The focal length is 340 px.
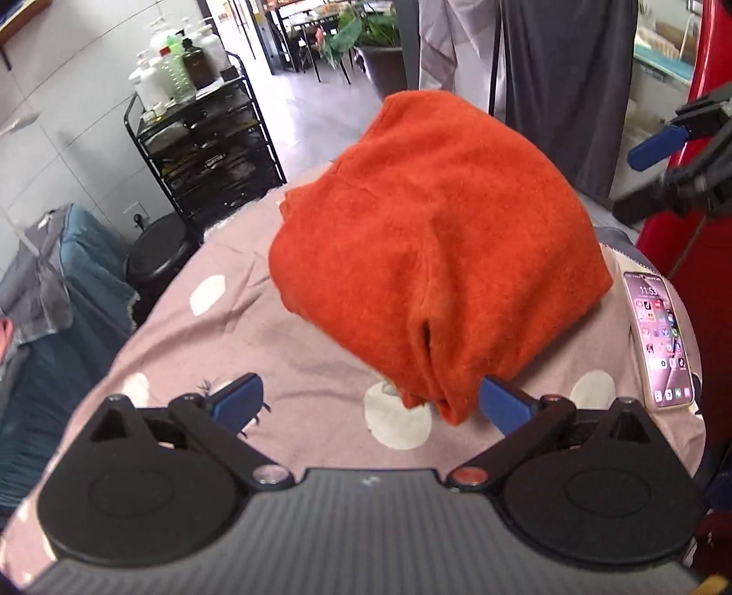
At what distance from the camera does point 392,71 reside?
179.2 centimetres

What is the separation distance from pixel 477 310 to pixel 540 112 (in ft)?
4.020

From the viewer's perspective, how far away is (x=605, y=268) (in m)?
0.233

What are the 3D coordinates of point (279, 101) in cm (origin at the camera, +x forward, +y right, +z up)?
(282.2, -85.6, 185.2)

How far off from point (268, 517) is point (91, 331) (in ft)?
3.304

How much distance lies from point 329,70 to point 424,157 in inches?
148.52

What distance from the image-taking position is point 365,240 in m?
0.203

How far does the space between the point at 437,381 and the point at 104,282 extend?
1.023 m

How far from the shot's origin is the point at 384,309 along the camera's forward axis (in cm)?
18.6

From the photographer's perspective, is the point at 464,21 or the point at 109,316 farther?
the point at 464,21

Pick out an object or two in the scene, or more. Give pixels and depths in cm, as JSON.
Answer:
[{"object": "pink spotted bedsheet", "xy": [256, 330], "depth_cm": 36.3}]

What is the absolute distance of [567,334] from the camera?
10.14 inches

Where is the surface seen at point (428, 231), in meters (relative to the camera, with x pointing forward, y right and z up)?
(0.192, 0.035, 0.036)

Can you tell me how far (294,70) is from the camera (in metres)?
3.402

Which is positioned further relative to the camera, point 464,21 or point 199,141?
point 464,21

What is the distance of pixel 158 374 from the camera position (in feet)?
1.279

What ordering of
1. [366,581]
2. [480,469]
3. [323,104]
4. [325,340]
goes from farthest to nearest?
[323,104], [325,340], [480,469], [366,581]

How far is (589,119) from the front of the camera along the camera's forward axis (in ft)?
3.003
